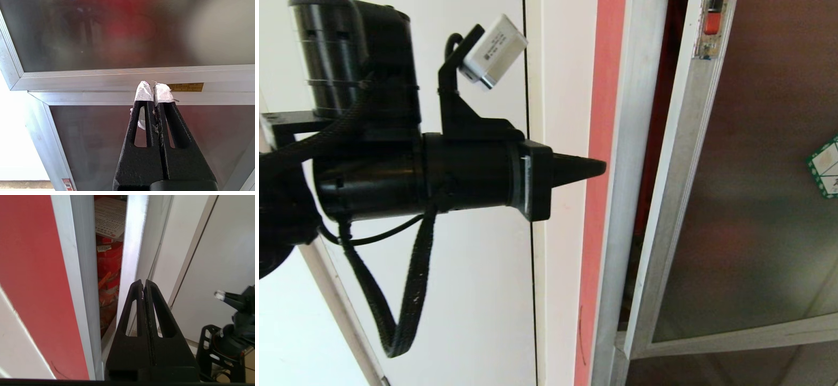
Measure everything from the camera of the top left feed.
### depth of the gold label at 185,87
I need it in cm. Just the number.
35.1

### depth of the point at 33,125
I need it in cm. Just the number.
42.4

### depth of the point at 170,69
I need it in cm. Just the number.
34.1

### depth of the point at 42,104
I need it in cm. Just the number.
38.8

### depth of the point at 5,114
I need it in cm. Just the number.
71.2

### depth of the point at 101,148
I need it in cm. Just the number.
47.6

